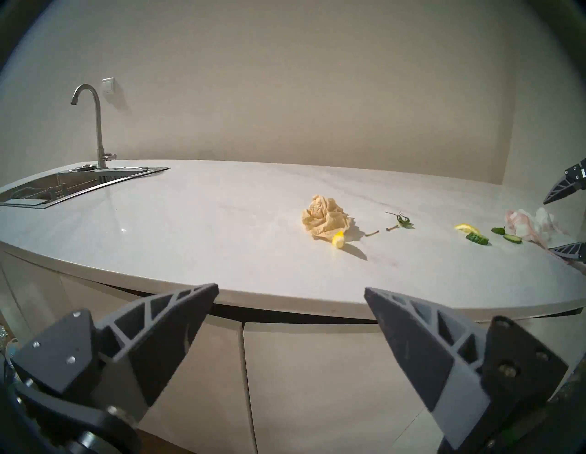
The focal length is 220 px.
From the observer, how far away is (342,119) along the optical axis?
1017 millimetres

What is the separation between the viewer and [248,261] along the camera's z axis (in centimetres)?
20.1

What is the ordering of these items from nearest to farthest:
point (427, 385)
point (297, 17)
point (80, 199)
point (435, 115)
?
point (427, 385) → point (80, 199) → point (297, 17) → point (435, 115)

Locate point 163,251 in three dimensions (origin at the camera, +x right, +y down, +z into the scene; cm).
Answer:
(-12.5, 2.5, 20.9)

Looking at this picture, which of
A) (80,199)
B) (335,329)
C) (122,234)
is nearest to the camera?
(335,329)

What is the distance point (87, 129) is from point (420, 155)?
180.0cm

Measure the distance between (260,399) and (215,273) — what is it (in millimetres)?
116

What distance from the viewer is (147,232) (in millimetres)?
248

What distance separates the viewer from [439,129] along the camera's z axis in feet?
3.348

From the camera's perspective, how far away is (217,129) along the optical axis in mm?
1039

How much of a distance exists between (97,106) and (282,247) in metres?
0.877

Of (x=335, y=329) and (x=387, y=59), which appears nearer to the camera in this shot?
(x=335, y=329)

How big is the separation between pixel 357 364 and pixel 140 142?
1.342 meters

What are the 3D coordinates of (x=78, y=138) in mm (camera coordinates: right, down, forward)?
(-1218, -499, 1034)

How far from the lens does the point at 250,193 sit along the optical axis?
441mm

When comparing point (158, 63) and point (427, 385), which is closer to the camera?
point (427, 385)

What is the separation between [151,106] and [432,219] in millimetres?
1269

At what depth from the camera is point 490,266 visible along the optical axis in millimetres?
208

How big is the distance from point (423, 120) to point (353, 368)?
121.3cm

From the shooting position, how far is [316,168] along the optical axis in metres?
0.823

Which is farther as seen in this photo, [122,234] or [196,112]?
[196,112]

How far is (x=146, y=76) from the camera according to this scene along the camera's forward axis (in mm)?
934

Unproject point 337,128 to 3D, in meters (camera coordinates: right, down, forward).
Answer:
(0.223, -0.464, 1.032)
